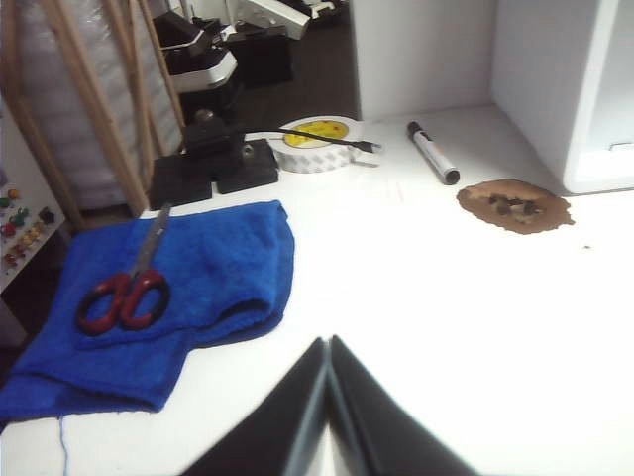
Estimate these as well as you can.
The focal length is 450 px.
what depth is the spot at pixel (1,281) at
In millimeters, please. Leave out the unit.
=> 1313
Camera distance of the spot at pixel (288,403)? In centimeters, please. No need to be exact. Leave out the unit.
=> 7
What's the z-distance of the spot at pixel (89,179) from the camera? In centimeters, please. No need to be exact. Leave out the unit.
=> 164
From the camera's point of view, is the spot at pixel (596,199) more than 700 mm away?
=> no
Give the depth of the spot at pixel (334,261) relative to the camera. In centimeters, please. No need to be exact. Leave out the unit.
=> 43
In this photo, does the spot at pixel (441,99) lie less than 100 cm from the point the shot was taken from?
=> yes
